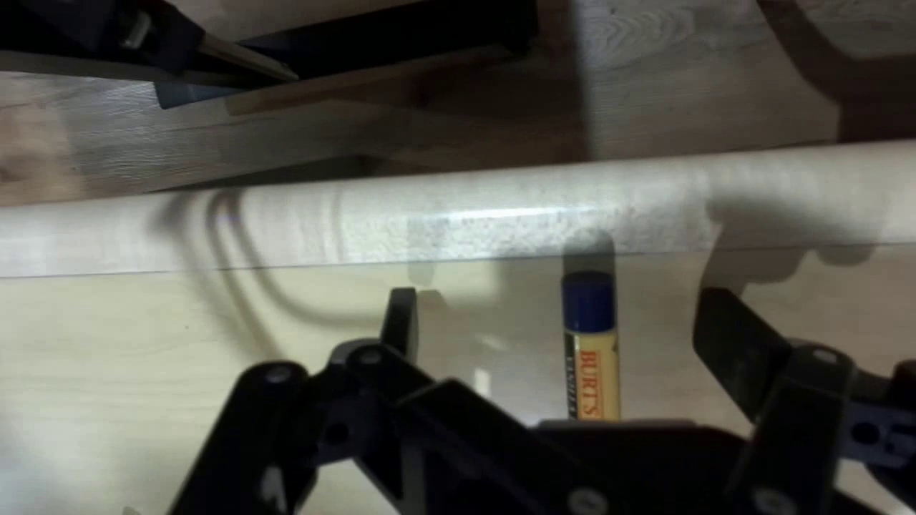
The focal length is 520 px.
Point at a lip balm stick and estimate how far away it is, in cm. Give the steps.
Pixel: (590, 365)
Opposite edges: (565, 347), (618, 344)
Size in the image = sqrt((618 - 565)^2 + (347 - 344)^2) = 53 px
Actual size: about 1.6 cm
Depth = focal length * actual size / size in the image = 520 * 1.6 / 53 = 15.7 cm
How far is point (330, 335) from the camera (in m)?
0.188
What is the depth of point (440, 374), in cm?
18.5
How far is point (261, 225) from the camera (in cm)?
18.1
